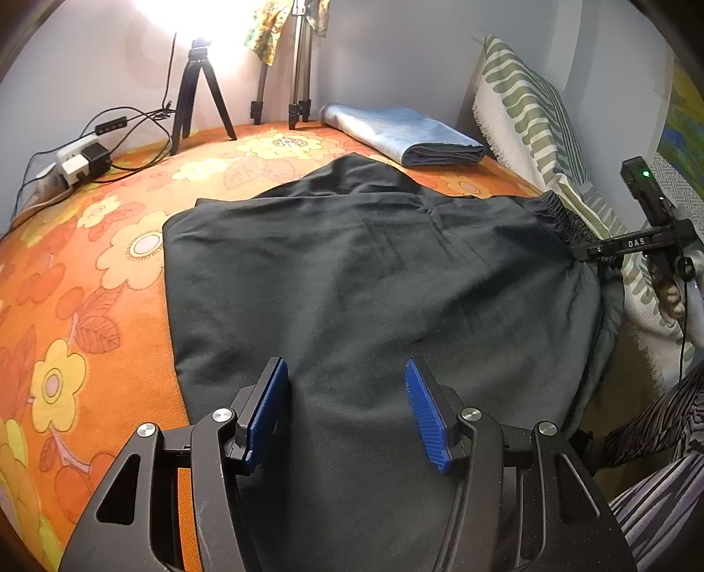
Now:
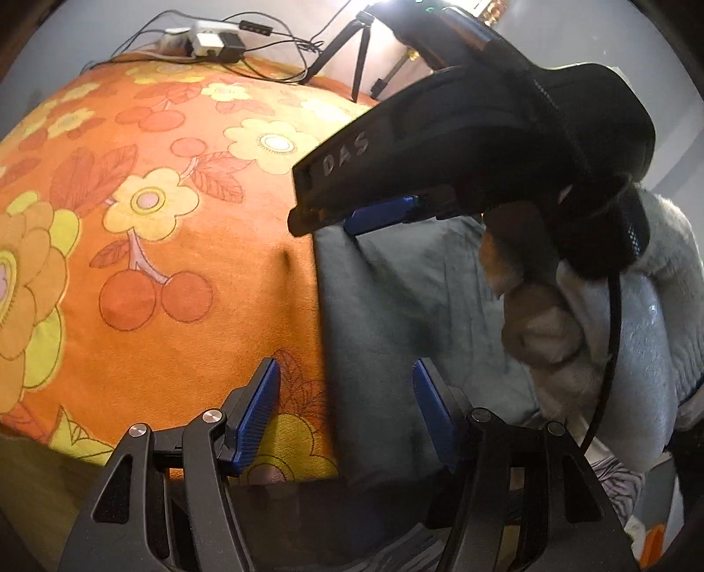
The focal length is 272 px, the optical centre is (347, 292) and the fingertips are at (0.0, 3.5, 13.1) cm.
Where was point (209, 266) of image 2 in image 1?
[111, 440]
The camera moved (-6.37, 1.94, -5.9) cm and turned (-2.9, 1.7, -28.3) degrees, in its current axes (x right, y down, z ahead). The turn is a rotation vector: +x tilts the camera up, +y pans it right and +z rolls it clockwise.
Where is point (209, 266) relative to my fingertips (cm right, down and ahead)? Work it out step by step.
Match in image 1: (111, 440)
Lens distortion: too large to triangulate
Depth by eye ≈ 13.8 cm
Right of the camera ≈ -7.8 cm
Down from the camera ≈ -1.4 cm
Offset = (right, down, depth) − fingertips = (-7.8, -1.4, 13.8) − (0.0, 3.5, 13.1) = (-7.8, -4.9, 0.7) cm
Between the fingers? no
